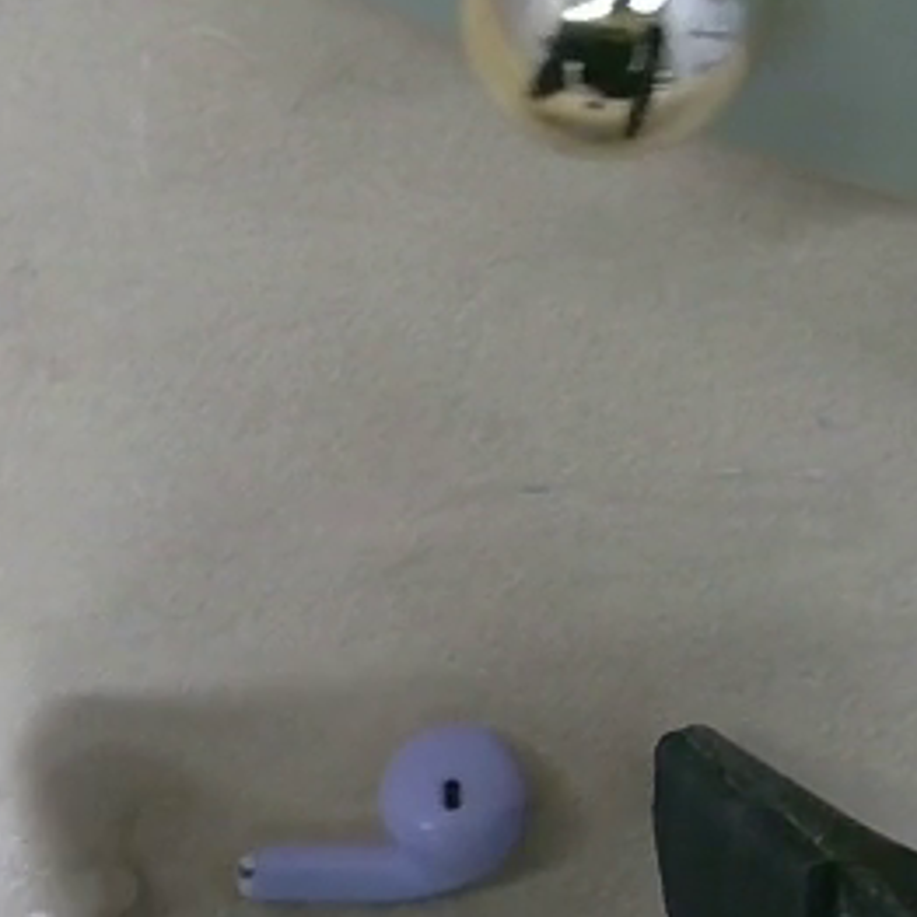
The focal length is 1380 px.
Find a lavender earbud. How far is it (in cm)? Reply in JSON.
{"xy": [453, 796], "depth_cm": 14.8}
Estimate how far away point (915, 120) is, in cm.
11.1
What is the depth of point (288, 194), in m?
0.161
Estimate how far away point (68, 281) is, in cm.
16.4
